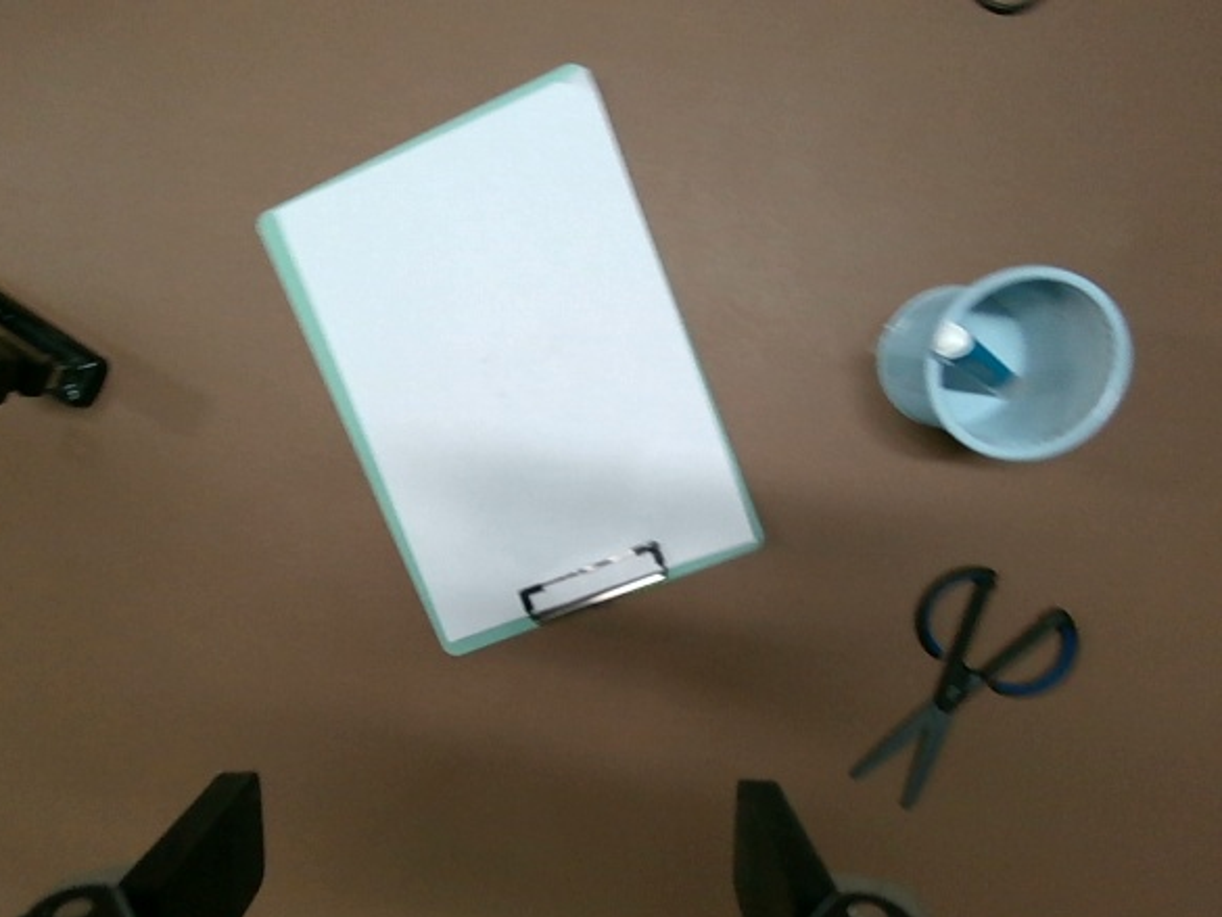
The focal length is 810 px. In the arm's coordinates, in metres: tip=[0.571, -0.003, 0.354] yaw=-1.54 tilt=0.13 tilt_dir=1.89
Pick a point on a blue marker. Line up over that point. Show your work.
Blue marker: pixel (970, 360)
Going straight down, the gripper lands at: (607, 513)
Error right in the image ~ 0.182 m
Error up in the image ~ 0.091 m
Image right, in the arm's axes = (cos(yaw), sin(yaw)) = (cos(-1.54), sin(-1.54)) = (0.031, -1.000)
Image up, in the arm's axes = (-sin(yaw), cos(yaw)) = (1.000, 0.031)
Move = error right * image right + error up * image up = 0.182 * (0.031, -1.000) + 0.091 * (1.000, 0.031) = (0.097, -0.179) m
New position = tip + move = (0.571, -0.003) + (0.097, -0.179) = (0.668, -0.182) m
Distance to move = sqrt(0.097**2 + (-0.179)**2) = 0.204 m
Lined up already (within 0.02 m)? 0.204 >= 0.02, so no
